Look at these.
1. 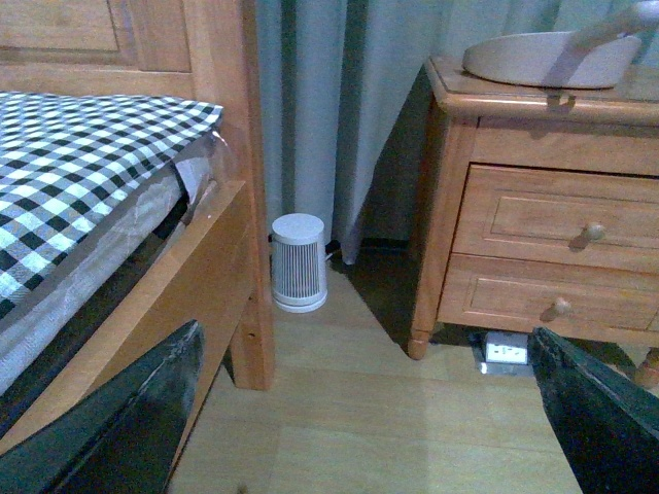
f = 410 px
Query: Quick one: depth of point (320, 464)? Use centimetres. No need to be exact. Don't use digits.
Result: sixty-three centimetres
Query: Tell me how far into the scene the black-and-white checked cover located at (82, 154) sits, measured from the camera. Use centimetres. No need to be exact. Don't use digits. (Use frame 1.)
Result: twenty-eight centimetres
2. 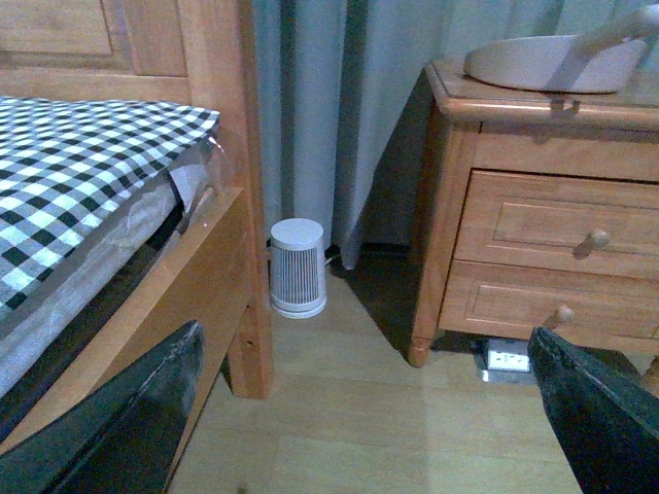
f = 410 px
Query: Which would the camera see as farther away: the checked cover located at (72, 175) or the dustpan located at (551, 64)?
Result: the dustpan
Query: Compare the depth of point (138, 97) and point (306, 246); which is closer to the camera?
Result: point (138, 97)
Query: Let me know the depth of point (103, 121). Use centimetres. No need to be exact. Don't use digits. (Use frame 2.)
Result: thirty-seven centimetres
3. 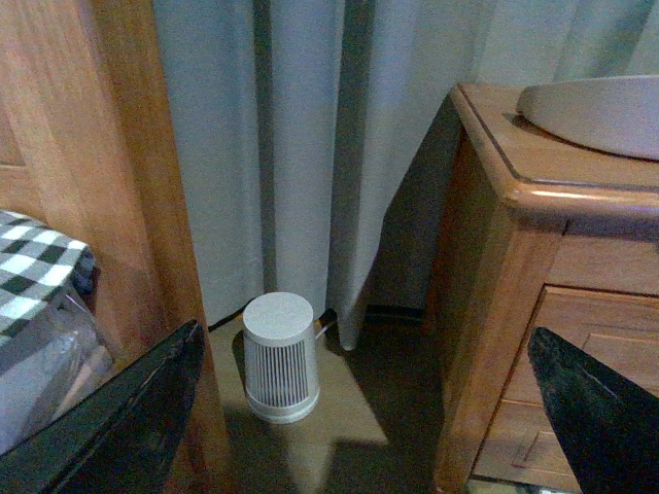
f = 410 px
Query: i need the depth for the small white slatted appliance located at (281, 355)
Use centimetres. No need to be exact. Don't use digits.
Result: sixty-seven centimetres
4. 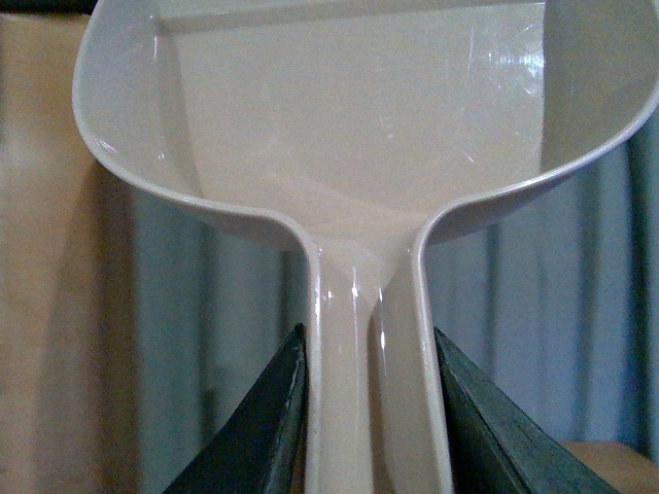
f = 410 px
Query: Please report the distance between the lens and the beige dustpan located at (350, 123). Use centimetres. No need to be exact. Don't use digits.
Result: nineteen centimetres
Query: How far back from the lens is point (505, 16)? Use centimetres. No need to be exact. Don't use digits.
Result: twenty centimetres
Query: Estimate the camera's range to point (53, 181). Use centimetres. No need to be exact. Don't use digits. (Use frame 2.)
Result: twenty-five centimetres
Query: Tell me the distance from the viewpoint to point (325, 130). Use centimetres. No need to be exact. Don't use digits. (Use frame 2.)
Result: eighty-six centimetres
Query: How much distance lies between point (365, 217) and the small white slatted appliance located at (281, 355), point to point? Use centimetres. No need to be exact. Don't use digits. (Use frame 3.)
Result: twenty-seven centimetres
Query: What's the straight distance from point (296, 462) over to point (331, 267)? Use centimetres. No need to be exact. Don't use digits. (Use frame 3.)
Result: thirty-five centimetres
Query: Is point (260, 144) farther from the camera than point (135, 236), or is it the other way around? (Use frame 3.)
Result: point (260, 144)
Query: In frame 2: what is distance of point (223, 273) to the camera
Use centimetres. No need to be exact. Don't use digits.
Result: forty-four centimetres
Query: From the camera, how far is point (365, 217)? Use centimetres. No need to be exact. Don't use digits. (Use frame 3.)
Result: sixty-nine centimetres
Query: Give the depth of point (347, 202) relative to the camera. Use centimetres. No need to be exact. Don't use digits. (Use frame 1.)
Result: ninety-eight centimetres
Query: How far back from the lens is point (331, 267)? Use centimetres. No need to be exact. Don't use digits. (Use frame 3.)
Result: eighty-one centimetres
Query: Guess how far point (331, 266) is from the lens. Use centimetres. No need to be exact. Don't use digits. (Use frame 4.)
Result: ten centimetres
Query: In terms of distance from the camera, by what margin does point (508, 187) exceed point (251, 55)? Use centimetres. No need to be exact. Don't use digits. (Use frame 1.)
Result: eleven centimetres
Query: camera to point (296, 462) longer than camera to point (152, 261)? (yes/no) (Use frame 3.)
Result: yes
